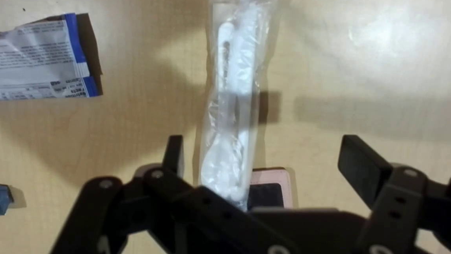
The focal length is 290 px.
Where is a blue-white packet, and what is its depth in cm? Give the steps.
Location: (24, 63)
Endpoints: (18, 27), (28, 98)
Apparent span = √((28 - 18)² + (98 - 27)²) = 72 px
Actual span ≈ 6.2 cm
Distance from the camera = focal length · actual span / apparent span = 290 · 6.2 / 72 = 25.0 cm
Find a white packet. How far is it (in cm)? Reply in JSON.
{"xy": [243, 10], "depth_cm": 22.4}
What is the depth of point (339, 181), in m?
0.26
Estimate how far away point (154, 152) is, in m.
0.28
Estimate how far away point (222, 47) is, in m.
0.23
